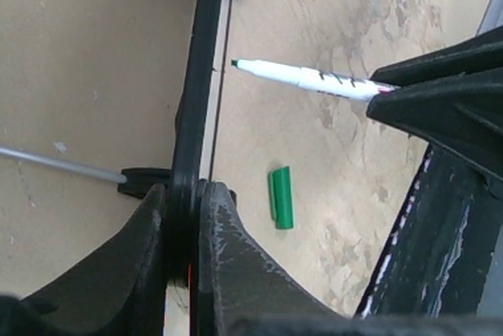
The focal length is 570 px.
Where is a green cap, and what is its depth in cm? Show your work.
Position in the image: (282, 174)
Opposite edges: (278, 169), (282, 229)
Apparent span = sqrt((282 - 278)**2 + (229 - 169)**2) = 60 px
Actual span ~ 3.9 cm
Distance from the camera = focal length * actual span / apparent span = 570 * 3.9 / 60 = 37.0 cm
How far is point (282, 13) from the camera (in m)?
0.442
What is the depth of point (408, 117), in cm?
25.9
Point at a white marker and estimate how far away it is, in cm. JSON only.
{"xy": [309, 80], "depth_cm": 26.3}
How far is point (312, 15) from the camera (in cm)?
46.6
